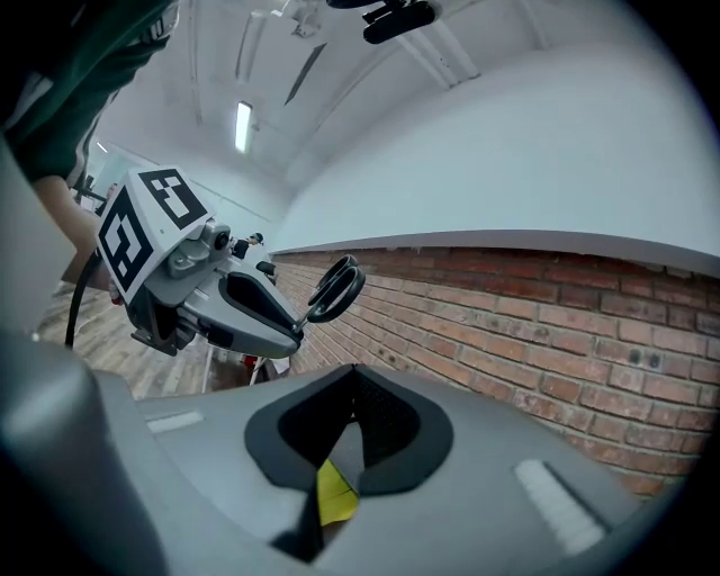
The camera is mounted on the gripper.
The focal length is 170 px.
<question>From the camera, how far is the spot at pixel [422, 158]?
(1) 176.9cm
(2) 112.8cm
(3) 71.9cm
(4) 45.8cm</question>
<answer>(3) 71.9cm</answer>
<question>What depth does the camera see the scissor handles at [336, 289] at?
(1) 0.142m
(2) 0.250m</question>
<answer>(1) 0.142m</answer>
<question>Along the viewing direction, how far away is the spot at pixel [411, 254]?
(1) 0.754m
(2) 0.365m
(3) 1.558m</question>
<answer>(1) 0.754m</answer>
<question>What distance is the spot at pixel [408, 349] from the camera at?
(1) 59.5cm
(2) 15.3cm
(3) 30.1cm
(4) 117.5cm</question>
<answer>(1) 59.5cm</answer>
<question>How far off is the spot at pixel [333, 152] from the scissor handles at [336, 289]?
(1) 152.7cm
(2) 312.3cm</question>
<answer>(2) 312.3cm</answer>
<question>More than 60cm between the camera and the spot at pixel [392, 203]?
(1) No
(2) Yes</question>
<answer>(2) Yes</answer>
